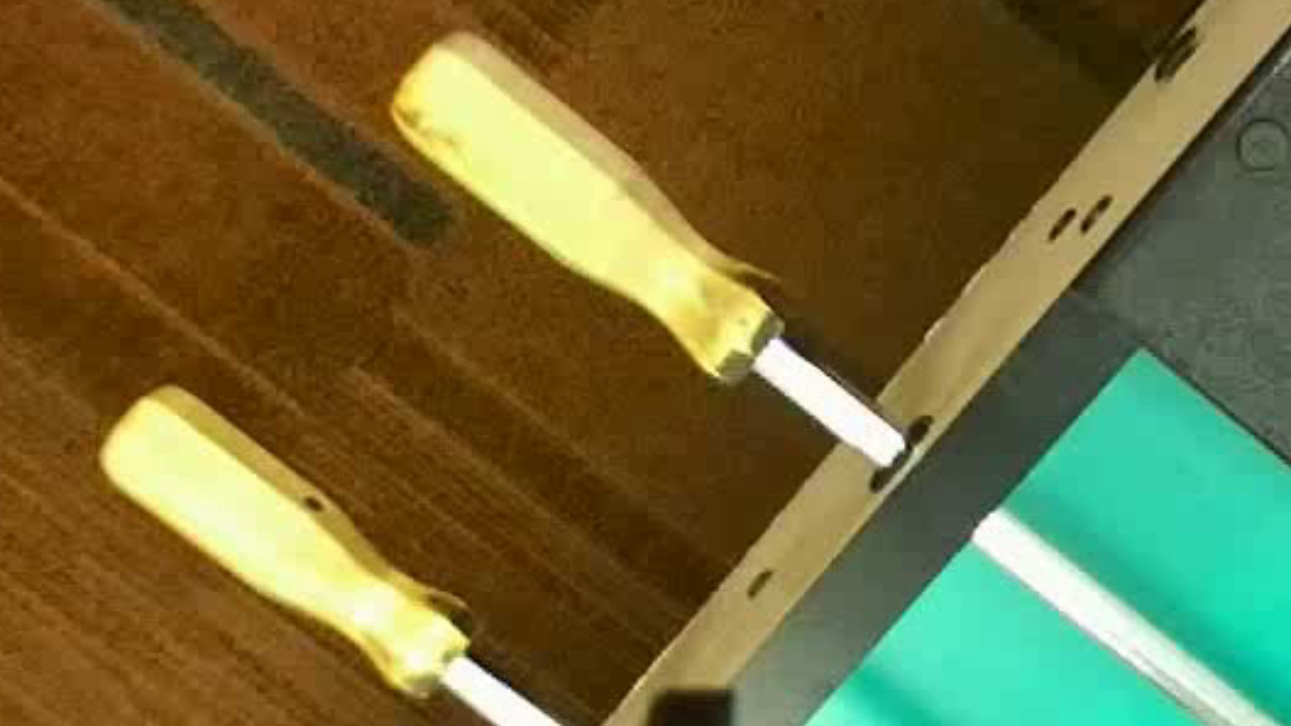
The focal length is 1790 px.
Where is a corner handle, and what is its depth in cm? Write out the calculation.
Location: (568, 201)
Edge pixels: (415, 63), (760, 355)
Apparent span = √((760 − 415)² + (355 − 63)²) = 452 px
Real span ≈ 12.3 cm
Distance = focal length × real span ÷ apparent span = 1790 × 12.3 ÷ 452 = 48.7 cm
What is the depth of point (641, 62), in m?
1.315
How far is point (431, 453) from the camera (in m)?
1.422
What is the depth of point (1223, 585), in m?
0.597
